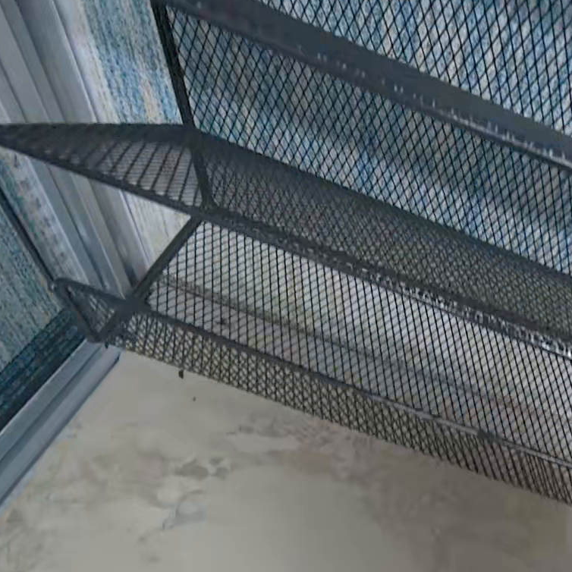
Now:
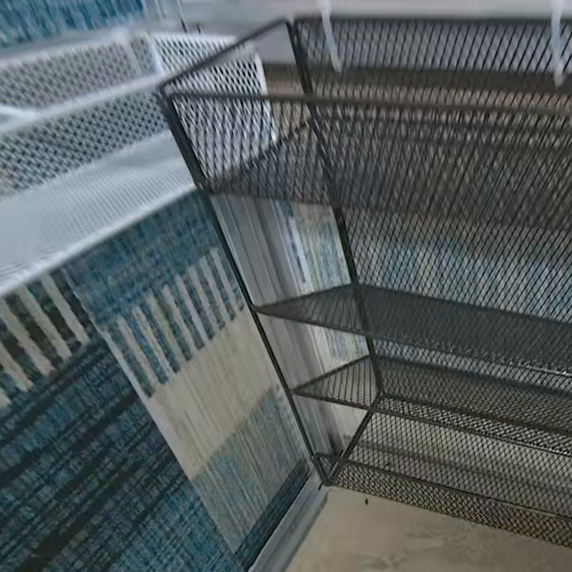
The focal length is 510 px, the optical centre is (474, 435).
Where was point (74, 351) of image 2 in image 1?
out of view
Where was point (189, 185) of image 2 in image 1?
out of view
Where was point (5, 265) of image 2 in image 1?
out of view
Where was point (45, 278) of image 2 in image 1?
out of view
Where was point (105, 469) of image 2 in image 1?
out of view
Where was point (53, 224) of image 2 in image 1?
out of view
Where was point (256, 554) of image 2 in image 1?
out of view
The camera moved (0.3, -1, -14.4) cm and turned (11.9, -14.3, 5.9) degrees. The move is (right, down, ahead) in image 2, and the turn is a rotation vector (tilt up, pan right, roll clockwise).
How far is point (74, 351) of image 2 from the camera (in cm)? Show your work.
Same point in image 1: out of view, so can't triangulate
Depth by eye ≈ 33.7 cm
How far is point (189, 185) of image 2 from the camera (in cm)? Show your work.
Same point in image 1: out of view, so can't triangulate
Depth by eye ≈ 27.3 cm
